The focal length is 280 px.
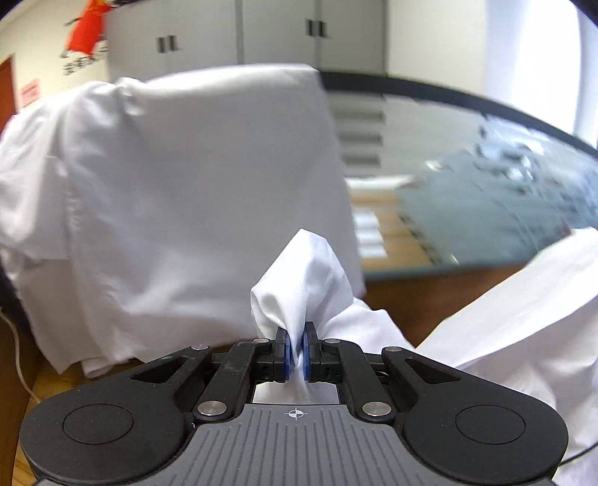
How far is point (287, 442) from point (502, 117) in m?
0.321

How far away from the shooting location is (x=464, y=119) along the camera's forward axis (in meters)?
0.209

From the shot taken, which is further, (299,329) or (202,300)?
(202,300)

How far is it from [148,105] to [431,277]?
0.338m

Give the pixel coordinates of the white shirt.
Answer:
(304, 276)

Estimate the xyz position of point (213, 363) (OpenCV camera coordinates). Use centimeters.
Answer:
(-2.9, 3.6, 8.5)

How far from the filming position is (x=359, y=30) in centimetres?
133.3

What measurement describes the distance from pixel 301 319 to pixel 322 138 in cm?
13.6

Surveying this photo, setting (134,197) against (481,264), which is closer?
(134,197)

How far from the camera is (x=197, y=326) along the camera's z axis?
0.234 metres

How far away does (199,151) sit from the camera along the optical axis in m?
0.177

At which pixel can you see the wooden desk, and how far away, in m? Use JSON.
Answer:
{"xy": [429, 299], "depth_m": 0.337}

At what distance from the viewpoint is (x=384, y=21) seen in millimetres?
1286

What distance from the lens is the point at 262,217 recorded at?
216 millimetres

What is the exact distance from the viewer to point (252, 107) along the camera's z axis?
169 mm

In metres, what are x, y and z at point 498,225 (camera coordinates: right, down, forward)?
(0.265, -0.037, 0.303)

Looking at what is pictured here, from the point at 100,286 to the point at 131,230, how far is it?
5.8 cm

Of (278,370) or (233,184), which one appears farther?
(233,184)

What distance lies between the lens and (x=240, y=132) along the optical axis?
177 millimetres
